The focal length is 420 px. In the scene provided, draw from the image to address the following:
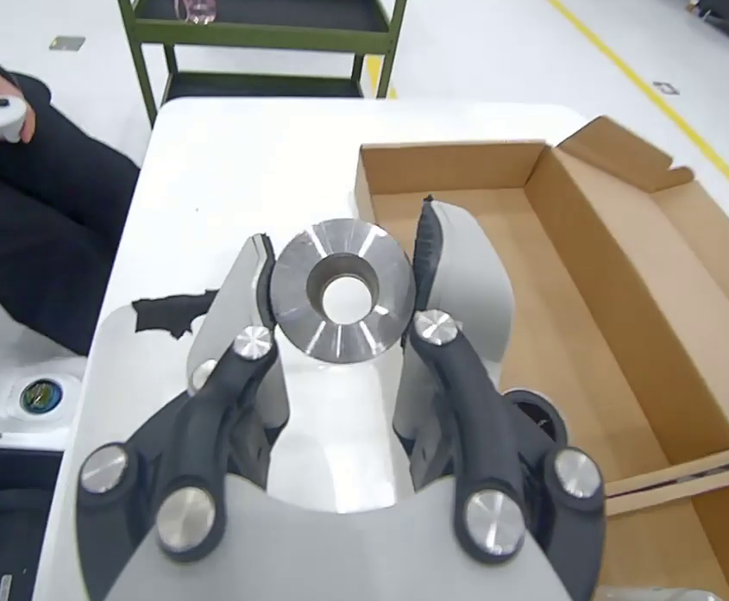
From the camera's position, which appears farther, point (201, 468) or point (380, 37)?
point (380, 37)

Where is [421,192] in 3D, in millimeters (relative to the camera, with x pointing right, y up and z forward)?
(60, 120, 451)

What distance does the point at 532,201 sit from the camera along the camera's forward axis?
457 mm

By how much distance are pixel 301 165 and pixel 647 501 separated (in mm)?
422

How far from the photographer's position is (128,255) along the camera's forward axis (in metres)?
0.378

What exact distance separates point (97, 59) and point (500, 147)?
1.787 meters

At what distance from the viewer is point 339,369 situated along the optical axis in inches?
13.62

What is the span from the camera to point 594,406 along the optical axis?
0.347m

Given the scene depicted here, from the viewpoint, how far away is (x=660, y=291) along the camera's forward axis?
1.117 feet

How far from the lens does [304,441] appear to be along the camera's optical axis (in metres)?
0.317

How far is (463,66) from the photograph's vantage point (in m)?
1.753

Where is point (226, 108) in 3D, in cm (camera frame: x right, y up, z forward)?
(-18.4, 25.0, 50.4)

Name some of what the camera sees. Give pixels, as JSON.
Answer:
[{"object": "steel ring", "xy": [298, 291]}]

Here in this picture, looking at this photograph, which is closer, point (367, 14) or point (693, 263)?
point (693, 263)

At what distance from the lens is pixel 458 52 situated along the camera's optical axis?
1827 mm

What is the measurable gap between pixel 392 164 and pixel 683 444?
13.28 inches

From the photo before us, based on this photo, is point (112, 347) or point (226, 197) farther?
point (226, 197)

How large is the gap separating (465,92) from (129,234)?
1625mm
